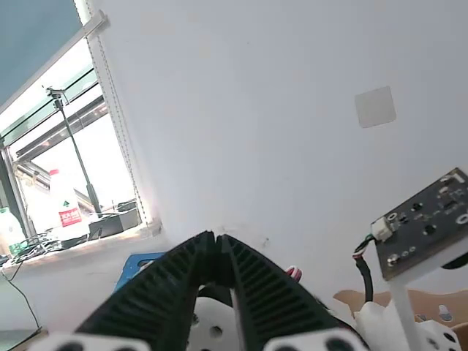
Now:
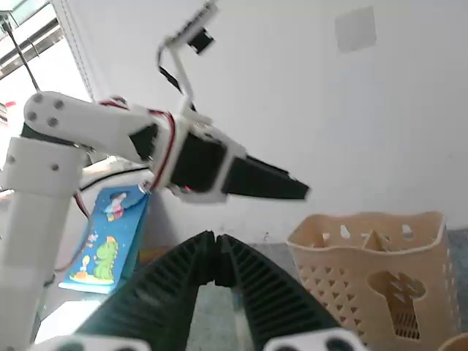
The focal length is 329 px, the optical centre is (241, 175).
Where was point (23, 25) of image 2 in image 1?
[72, 102]
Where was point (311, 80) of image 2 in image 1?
[335, 152]
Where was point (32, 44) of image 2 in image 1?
[79, 118]
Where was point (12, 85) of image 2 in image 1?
[57, 155]
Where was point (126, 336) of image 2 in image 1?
on the gripper
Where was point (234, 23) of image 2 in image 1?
[261, 101]
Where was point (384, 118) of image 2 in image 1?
[411, 189]
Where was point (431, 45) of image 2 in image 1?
[453, 120]
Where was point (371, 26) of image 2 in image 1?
[391, 103]
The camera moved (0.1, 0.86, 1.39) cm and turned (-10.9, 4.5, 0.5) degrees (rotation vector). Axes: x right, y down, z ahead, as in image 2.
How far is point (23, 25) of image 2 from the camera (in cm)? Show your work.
In image 1: (72, 102)
Lens distortion: small
With the camera's turn undone = (72, 102) rotated by (10.9, -4.5, -0.5) degrees = (24, 29)
Shift in y = 29 − 25 = 4 px, too small to triangulate
Depth by eye ≈ 92.5 cm
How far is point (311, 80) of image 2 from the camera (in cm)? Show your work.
In image 1: (335, 152)
Lens distortion: small
With the camera's turn undone = (335, 152) rotated by (10.9, -4.5, -0.5) degrees = (310, 88)
Shift in y = 88 − 80 = 8 px, too small to triangulate
Depth by eye ≈ 56.7 cm
